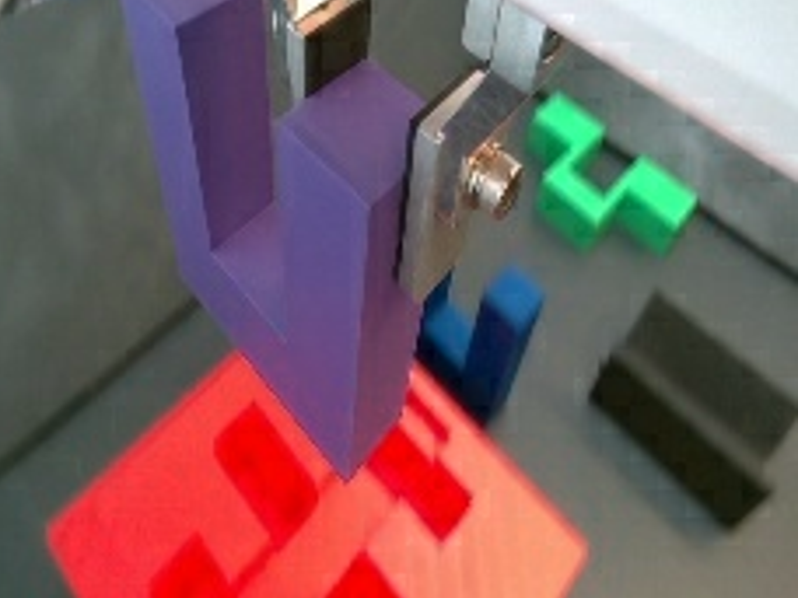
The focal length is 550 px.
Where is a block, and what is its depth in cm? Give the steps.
Pixel: (663, 389)
Edges: (620, 347), (763, 466)
Size in the image = sqrt((763 - 620)^2 + (466 - 347)^2) = 186 px
Actual size: about 13.4 cm
Depth = focal length * actual size / size in the image = 550 * 13.4 / 186 = 39.6 cm
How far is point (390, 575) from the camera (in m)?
0.32
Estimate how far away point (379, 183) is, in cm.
12.5
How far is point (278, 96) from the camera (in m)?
0.48
